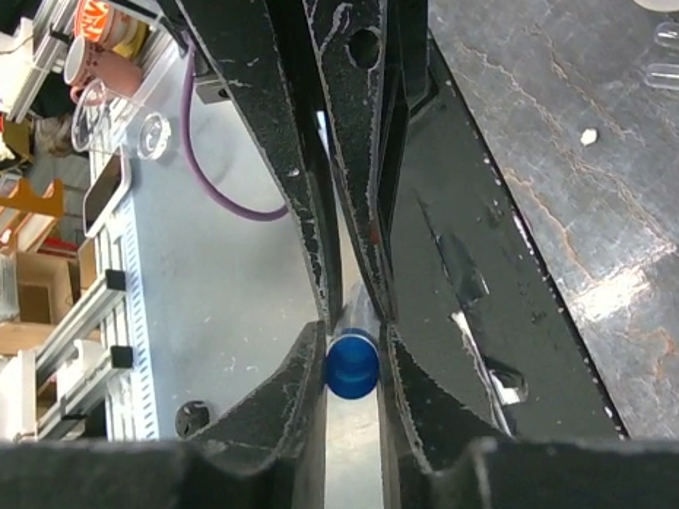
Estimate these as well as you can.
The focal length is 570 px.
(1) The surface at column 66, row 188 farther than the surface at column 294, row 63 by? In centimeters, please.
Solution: 257.1cm
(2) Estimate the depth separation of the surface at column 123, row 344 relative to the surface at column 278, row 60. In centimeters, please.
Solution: 59.4cm
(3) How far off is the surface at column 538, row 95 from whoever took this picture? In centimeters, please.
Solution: 36.5cm
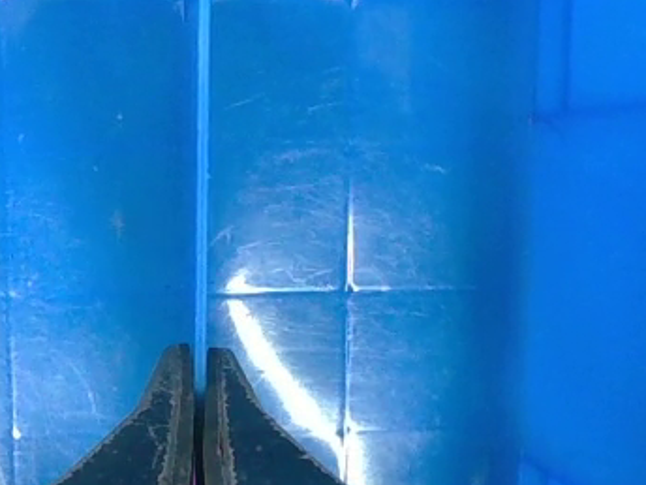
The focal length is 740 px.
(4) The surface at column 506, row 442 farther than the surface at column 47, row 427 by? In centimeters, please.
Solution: 2.8cm
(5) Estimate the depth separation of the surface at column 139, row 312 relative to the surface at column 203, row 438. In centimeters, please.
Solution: 8.5cm
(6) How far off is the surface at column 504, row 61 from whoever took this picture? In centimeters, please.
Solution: 20.0cm
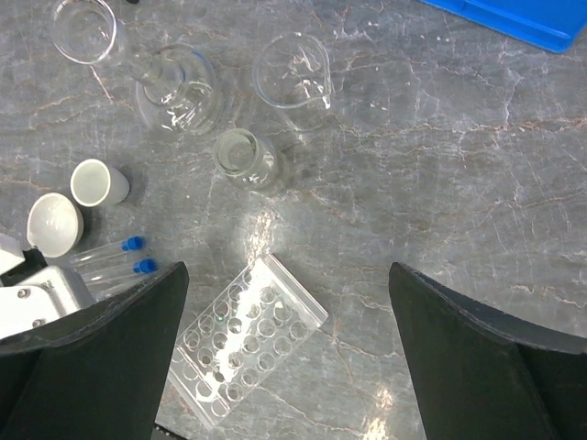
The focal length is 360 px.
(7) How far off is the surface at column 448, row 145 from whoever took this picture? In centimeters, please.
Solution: 29.5cm
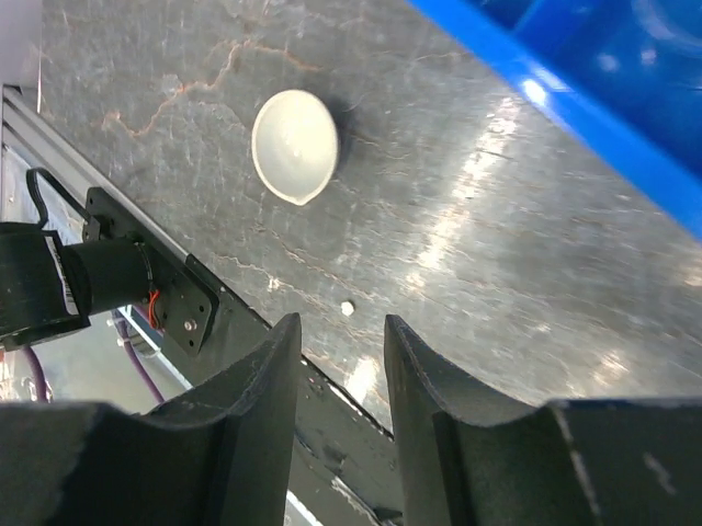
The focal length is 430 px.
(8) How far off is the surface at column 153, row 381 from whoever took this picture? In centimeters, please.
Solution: 43.5cm
